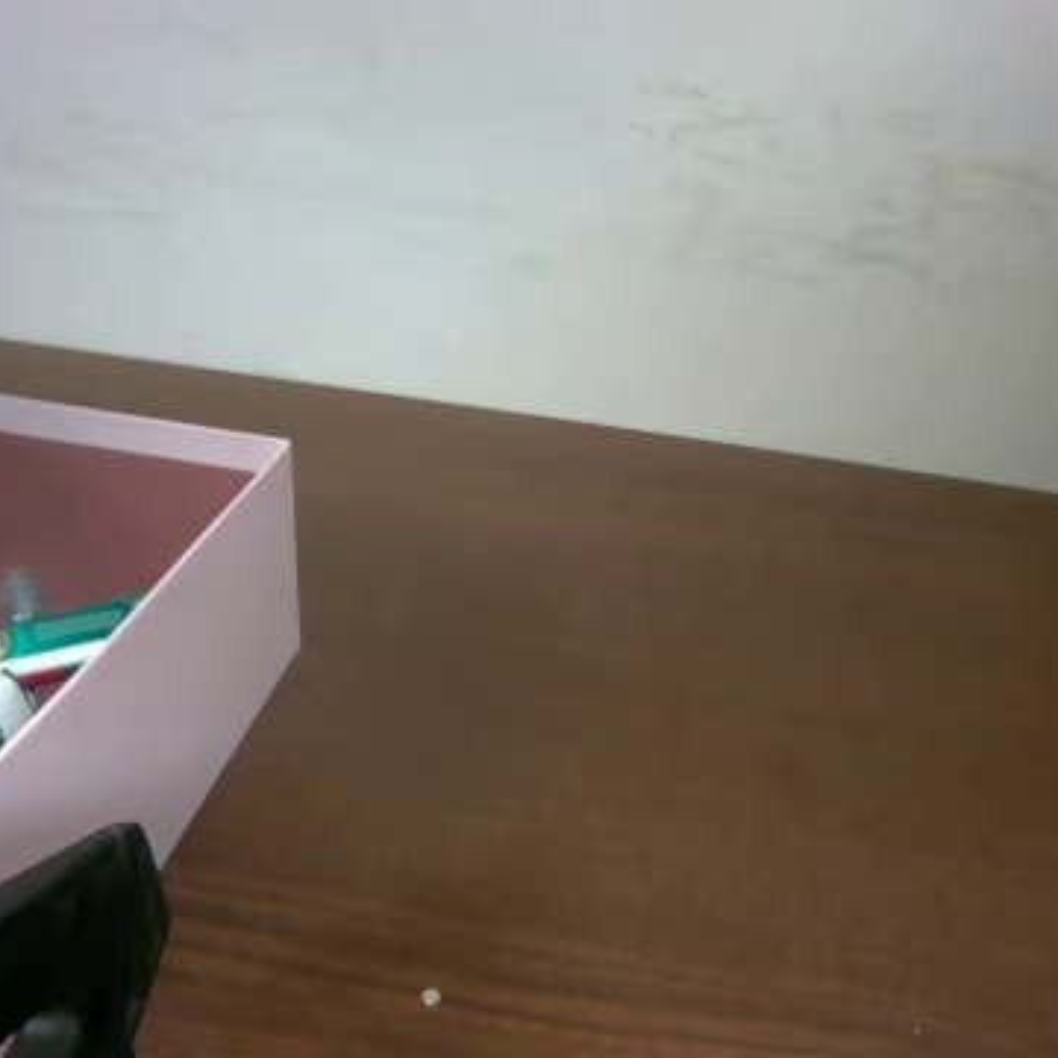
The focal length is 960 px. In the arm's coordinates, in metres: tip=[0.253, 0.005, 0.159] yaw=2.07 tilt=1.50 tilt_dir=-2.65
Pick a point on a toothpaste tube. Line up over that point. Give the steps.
Toothpaste tube: at (51, 645)
Where the gripper would land: below the picture
Offset right in the picture ≈ -0.186 m
Offset up in the picture ≈ 0.207 m
Picture right, in the arm's axes = (cos(yaw), sin(yaw)) = (cos(2.07), sin(2.07)) = (-0.479, 0.878)
Picture up, in the arm's axes = (-sin(yaw), cos(yaw)) = (-0.878, -0.479)
Move = offset right · picture right + offset up · picture up = -0.186 · (-0.479, 0.878) + 0.207 · (-0.878, -0.479) = (-0.093, -0.262) m
New position = tip + move = (0.253, 0.005) + (-0.093, -0.262) = (0.160, -0.257) m
Distance to move = √((-0.093)² + (-0.262)²) = 0.278 m
Lined up before the move (within 0.02 m)? 0.278 ≥ 0.02, so no
